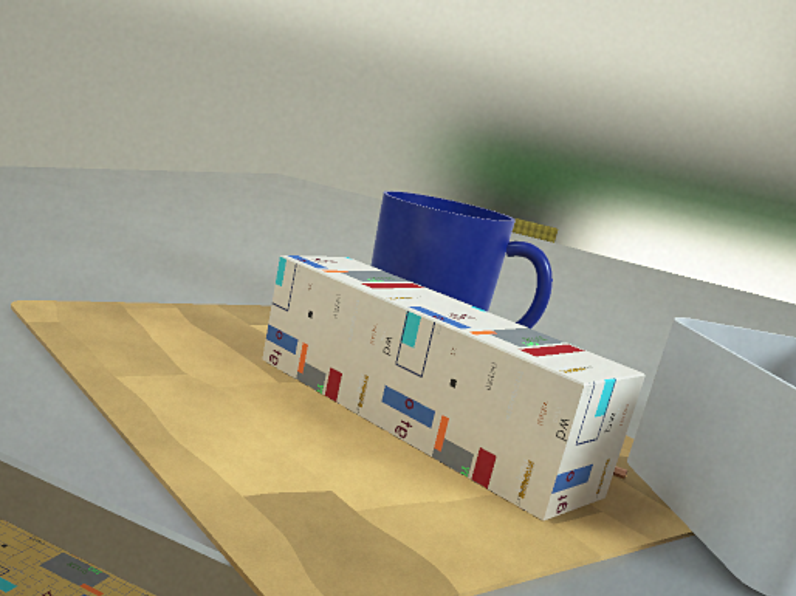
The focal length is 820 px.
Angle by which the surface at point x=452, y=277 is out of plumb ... 2°
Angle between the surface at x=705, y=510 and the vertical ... 0°
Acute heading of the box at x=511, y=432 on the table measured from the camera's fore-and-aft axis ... 49°
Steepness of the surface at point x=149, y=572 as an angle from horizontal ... 90°
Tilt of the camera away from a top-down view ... 78°
